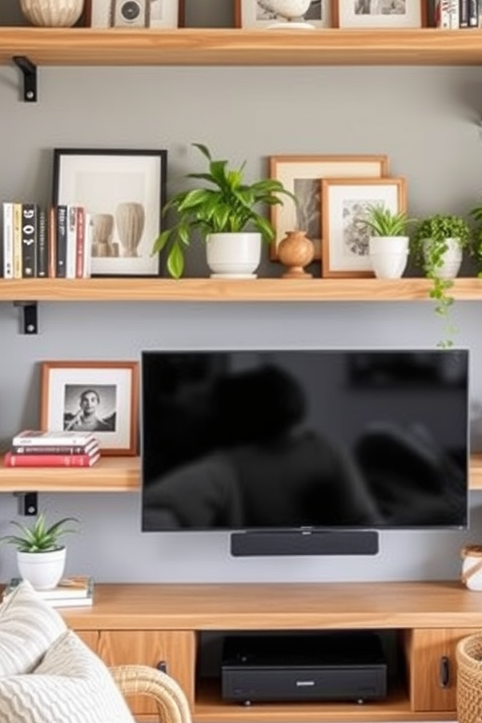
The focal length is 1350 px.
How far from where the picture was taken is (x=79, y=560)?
4215 millimetres

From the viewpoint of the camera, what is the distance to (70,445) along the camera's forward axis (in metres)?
3.95

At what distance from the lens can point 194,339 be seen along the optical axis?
4.18 metres

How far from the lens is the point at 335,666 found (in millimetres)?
3888

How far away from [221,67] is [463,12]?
75 cm

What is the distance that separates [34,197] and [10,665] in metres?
2.25

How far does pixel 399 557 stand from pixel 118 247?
1.30 meters

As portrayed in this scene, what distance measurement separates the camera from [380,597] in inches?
157

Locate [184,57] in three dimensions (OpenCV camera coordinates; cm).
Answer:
(-17, -89, 397)

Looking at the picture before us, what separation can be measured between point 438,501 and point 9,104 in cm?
178

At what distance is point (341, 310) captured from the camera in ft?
13.7

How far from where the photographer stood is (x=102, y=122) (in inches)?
163

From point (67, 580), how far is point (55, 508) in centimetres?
28

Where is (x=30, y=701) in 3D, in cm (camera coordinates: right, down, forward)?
(-30, 48, 191)

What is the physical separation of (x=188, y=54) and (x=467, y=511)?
158 centimetres

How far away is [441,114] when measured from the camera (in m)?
4.13

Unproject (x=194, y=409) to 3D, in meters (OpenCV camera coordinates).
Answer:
(-0.14, 0.14, 3.96)

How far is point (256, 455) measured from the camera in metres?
3.98
